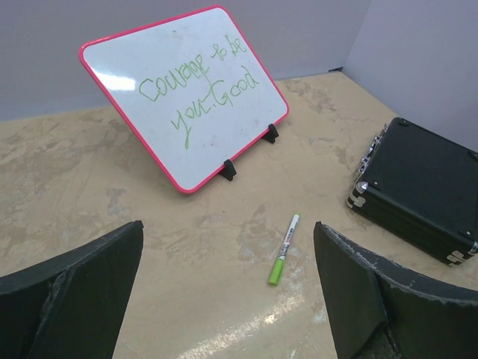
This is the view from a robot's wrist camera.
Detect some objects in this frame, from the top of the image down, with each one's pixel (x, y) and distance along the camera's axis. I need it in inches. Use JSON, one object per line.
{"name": "whiteboard with pink frame", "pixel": [192, 87], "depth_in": 20.7}
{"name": "black plastic stand", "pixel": [270, 136], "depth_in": 24.4}
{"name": "black plastic stand", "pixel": [228, 171], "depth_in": 20.6}
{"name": "black case", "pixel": [420, 185], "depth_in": 20.5}
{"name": "green and white marker", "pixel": [274, 279], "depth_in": 16.3}

